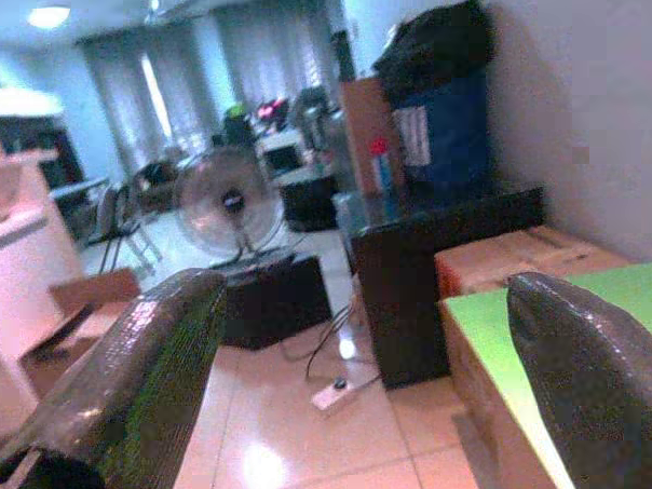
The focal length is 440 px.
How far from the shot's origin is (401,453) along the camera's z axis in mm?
997

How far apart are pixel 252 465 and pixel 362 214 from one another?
2.253 ft

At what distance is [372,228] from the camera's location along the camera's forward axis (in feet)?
3.415

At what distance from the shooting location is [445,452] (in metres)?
0.977

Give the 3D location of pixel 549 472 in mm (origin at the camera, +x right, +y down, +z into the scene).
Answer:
(214, 218, 407)

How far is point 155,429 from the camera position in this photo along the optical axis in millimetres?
69

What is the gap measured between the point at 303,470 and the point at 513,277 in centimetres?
105.8

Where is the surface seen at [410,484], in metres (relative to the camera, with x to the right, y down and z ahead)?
(0.183, 0.517, 0.925)

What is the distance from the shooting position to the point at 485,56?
1148mm

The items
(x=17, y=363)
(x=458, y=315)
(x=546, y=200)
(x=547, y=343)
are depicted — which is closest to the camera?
(x=547, y=343)

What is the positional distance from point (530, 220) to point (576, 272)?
0.855 ft

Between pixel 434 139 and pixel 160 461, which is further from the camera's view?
pixel 434 139

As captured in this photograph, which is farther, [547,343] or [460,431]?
[460,431]

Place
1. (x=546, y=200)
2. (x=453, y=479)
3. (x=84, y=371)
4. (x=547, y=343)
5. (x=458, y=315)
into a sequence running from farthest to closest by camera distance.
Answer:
(x=546, y=200) > (x=453, y=479) > (x=458, y=315) > (x=547, y=343) > (x=84, y=371)

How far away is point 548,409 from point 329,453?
1068mm

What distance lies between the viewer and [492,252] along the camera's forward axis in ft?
3.257

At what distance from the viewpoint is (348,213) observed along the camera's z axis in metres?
1.197

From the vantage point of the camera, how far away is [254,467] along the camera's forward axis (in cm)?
105.0

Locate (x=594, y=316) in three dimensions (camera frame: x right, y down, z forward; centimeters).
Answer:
(4.7, 1.3, 7.5)

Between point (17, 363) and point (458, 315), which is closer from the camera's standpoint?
point (458, 315)

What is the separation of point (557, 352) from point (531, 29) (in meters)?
1.099

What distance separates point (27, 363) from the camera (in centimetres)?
123.9

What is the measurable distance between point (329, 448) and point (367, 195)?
0.706 meters
